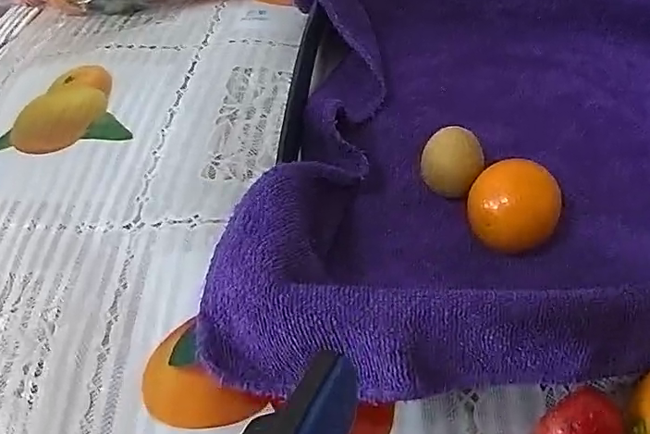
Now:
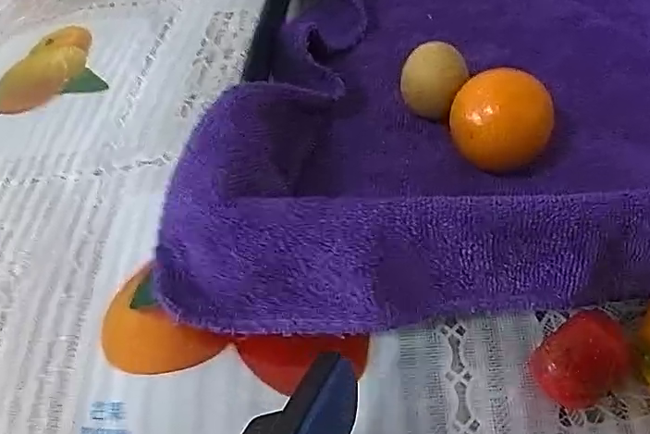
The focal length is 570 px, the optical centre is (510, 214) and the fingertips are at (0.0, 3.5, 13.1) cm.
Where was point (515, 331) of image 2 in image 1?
[522, 398]
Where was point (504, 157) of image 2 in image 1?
[516, 242]
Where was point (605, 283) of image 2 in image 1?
[603, 363]
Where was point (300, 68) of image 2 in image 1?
[328, 146]
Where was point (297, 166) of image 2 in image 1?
[327, 242]
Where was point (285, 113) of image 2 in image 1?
[315, 192]
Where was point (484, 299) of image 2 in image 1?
[498, 375]
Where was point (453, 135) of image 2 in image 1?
[470, 219]
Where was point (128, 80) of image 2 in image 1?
[152, 132]
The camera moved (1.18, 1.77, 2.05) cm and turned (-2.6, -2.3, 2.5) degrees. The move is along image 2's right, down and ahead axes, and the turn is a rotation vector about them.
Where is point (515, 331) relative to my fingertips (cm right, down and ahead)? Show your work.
In image 1: (522, 398)
Lens distortion: too large to triangulate
Depth ≈ 15.4 cm
Right of the camera = (x − centre x) × depth / focal length = (515 − 510) × 15.4 / 570 = 0.1 cm
Down from the camera = (y − centre y) × depth / focal length = (331 − 214) × 15.4 / 570 = 3.2 cm
Offset = (right, down, depth) − fingertips = (0.1, 3.2, 15.4) − (0.0, 3.5, 13.1) = (0.1, -0.3, 2.3) cm
If I closed now, would that point be between the fingertips? no
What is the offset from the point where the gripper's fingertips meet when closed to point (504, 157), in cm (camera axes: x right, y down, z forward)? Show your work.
In image 1: (516, 242)
Lens distortion: small
With the camera's turn undone = (516, 242) rotated by (2.6, 2.3, -2.5) degrees = (540, 215)
Parallax in y = 215 − 157 = 58 px
Pixels from centre = 215 − 214 = 1 px
Depth = (focal length × move down − pixels from centre × move ahead) / parallax = (570 × 1.77 − 1 × 2.05) / 58 = (1008.9 − 2.05) / 58 = 1006.85 / 58 = 17.4 cm
Right of the camera = (x − centre x) × depth / focal length = (504 − 510) × 17.4 / 570 = -0.2 cm
Down from the camera = (y − centre y) × depth / focal length = (157 − 214) × 17.4 / 570 = -1.7 cm
Offset = (right, down, depth) − fingertips = (-0.2, -1.7, 17.4) − (0.0, 3.5, 13.1) = (-0.2, -5.2, 4.3) cm
If I closed now, would that point be between the fingertips? no
